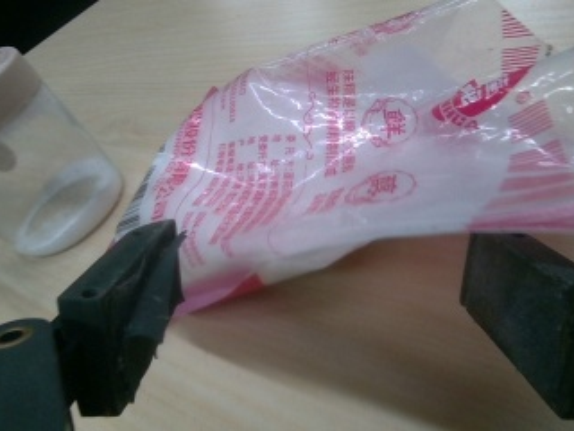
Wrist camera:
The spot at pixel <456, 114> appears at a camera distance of 12.5 centimeters.
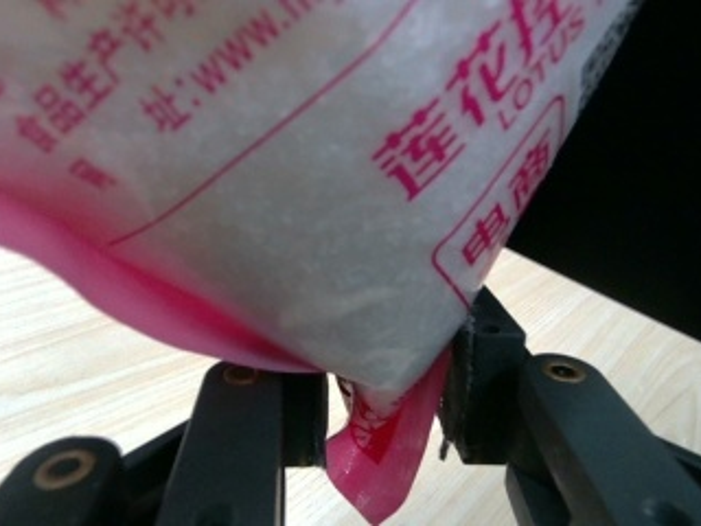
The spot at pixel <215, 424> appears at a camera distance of 6.0 centimeters.
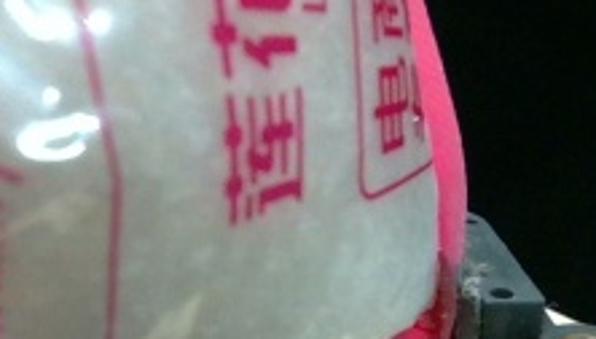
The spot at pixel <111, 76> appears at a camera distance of 4.6 centimeters.
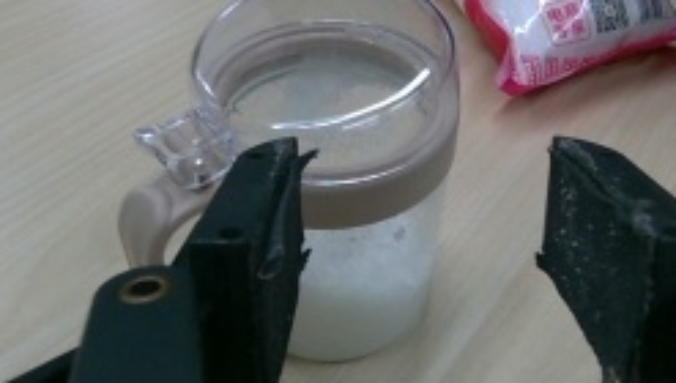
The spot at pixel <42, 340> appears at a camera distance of 22.6 centimeters.
